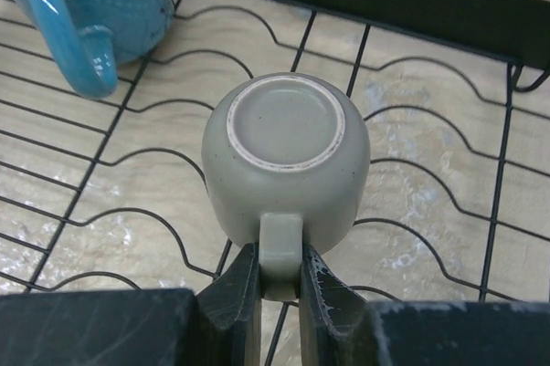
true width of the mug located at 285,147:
6.3 centimeters.
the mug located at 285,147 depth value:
12.8 centimeters.
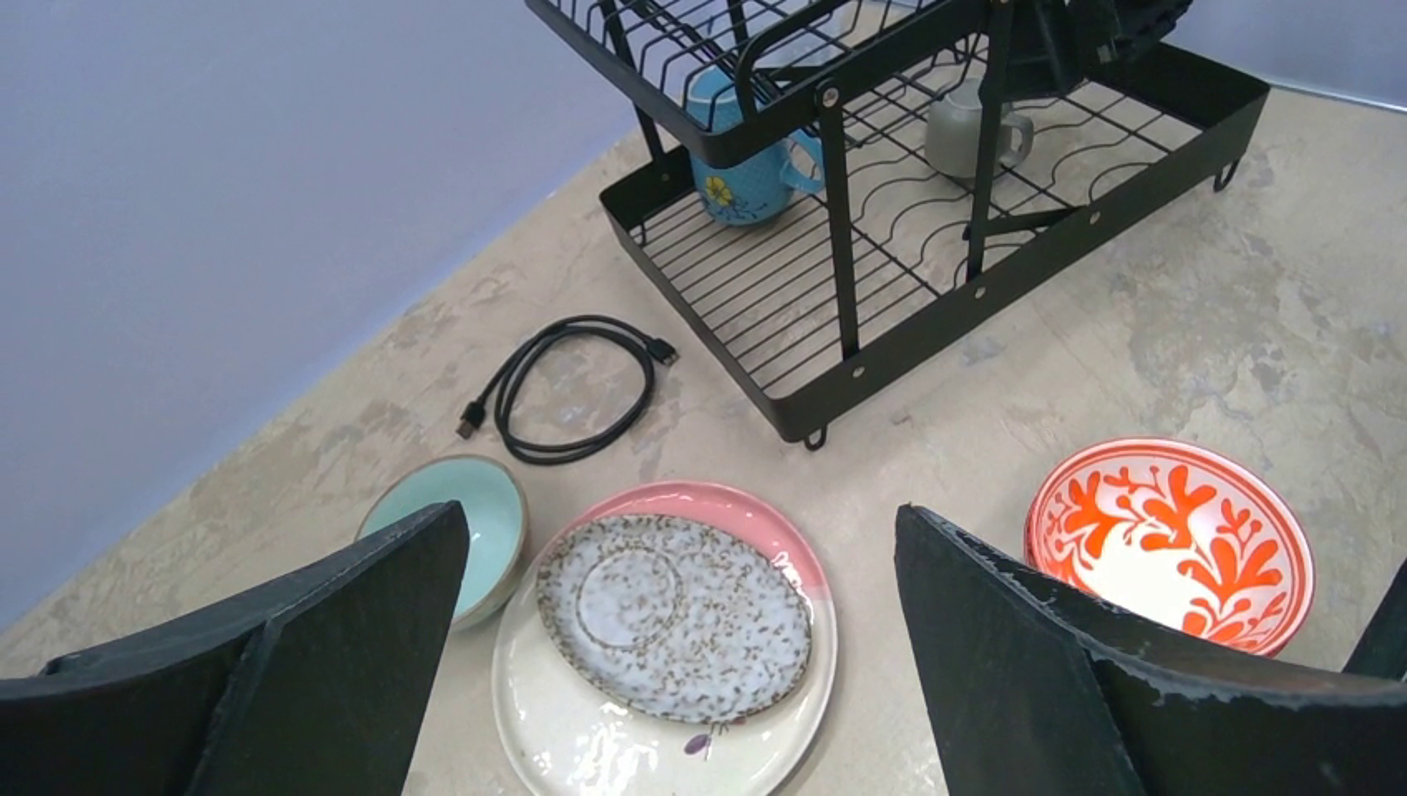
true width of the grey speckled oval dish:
11.4 centimeters.
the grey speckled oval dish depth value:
42.7 centimeters.
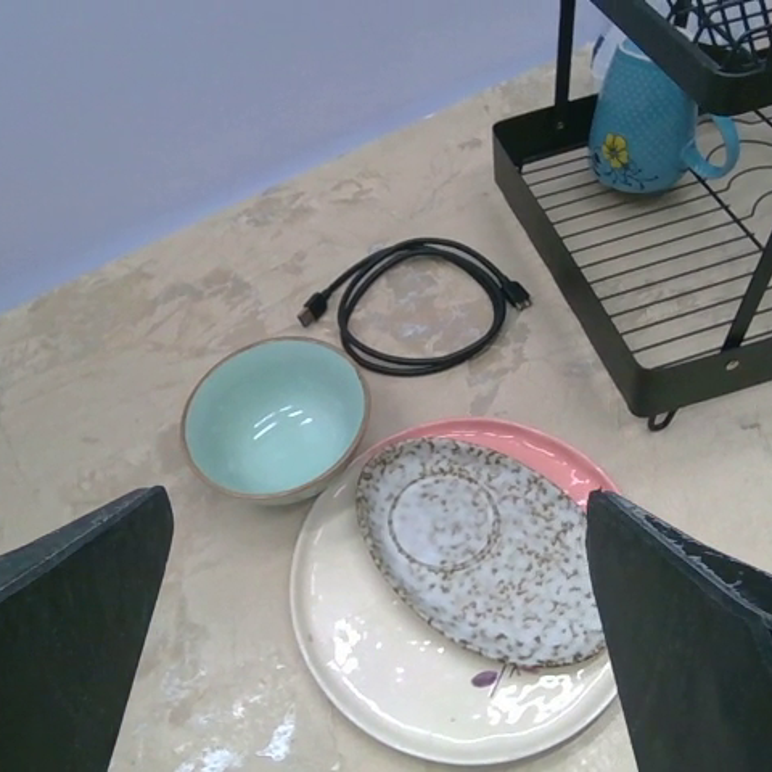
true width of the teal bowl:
11.7 centimeters.
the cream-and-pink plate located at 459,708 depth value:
36.9 centimeters.
